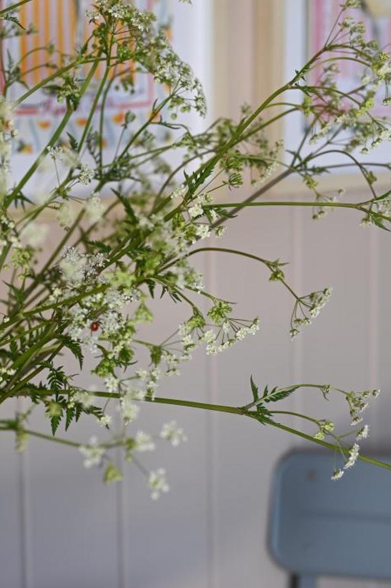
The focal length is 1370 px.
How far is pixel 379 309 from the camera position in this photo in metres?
2.00

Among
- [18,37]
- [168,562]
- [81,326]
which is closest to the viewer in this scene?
[81,326]

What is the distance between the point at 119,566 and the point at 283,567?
263 millimetres

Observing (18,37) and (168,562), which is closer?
(18,37)

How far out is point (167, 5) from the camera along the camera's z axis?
1.72 metres

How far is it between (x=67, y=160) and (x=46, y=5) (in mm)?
595

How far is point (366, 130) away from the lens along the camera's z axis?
43.7 inches

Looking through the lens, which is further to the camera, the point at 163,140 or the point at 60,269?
the point at 163,140

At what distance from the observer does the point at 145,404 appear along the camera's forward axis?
176cm

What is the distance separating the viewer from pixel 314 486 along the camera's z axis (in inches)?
75.8

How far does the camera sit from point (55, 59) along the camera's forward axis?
161 centimetres

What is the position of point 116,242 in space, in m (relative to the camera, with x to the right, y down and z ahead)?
(-0.06, -0.04, 1.13)

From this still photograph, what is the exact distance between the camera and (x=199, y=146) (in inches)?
46.2

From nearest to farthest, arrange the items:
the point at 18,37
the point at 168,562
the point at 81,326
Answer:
the point at 81,326 → the point at 18,37 → the point at 168,562

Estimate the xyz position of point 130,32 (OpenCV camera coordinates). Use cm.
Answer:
(-6, -22, 118)

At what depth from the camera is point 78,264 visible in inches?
41.9

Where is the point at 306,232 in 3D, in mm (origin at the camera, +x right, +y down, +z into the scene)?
(155, -86, 1902)

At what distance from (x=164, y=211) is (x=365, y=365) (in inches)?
33.7

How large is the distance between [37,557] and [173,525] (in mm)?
205

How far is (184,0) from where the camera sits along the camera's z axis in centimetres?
116

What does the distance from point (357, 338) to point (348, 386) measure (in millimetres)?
71

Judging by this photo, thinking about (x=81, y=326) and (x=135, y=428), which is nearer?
(x=81, y=326)

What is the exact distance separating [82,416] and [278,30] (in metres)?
0.56
